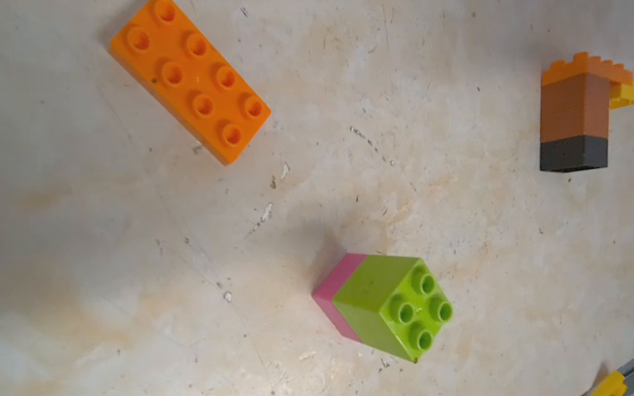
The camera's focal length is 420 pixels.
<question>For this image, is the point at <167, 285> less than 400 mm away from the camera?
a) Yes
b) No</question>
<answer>a</answer>
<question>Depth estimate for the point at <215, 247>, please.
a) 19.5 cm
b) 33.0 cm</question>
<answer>a</answer>
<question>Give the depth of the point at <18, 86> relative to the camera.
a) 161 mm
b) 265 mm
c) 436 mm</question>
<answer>a</answer>
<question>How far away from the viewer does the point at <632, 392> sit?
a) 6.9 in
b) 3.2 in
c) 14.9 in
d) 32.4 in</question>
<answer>c</answer>
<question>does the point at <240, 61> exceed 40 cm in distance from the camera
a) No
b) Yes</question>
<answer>a</answer>
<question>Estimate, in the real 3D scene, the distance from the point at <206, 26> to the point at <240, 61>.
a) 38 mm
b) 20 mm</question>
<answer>b</answer>
